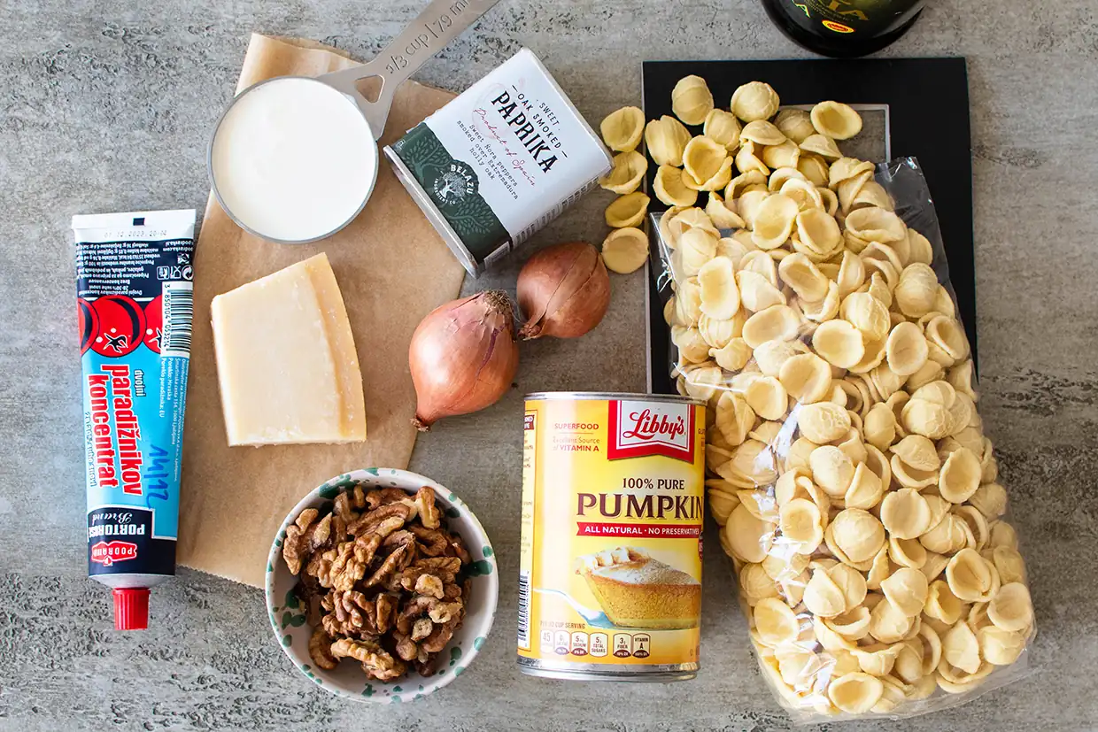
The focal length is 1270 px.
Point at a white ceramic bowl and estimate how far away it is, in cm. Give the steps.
Position in the image: (351, 672)
Endpoints: (277, 641), (492, 551)
Size in the image = √((492 - 277)² + (641 - 551)²) = 233 px
Physical size ≈ 9.3 cm
Depth = focal length · physical size / size in the image = 1270 · 9.3 / 233 = 50.7 cm
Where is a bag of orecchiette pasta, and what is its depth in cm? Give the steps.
Position in the image: (838, 422)
Endpoints: (754, 124), (921, 712)
Size in the image = √((921 - 754)² + (712 - 124)²) = 611 px
Physical size ≈ 24.5 cm
Depth = focal length · physical size / size in the image = 1270 · 24.5 / 611 = 50.9 cm
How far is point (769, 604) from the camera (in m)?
0.51
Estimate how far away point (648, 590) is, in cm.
48.2
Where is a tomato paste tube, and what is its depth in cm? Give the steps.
Position in the image: (135, 394)
Endpoints: (132, 627), (135, 213)
Size in the image = √((135 - 132)² + (627 - 213)²) = 414 px
Physical size ≈ 17.3 cm
Depth = focal length · physical size / size in the image = 1270 · 17.3 / 414 = 53.1 cm
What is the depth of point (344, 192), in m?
0.54
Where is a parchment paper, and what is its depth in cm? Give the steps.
Position in the image: (375, 312)
Endpoints: (235, 575), (406, 83)
Size in the image = √((406 - 235)² + (575 - 83)²) = 521 px
Physical size ≈ 22.8 cm
Depth = focal length · physical size / size in the image = 1270 · 22.8 / 521 = 55.6 cm
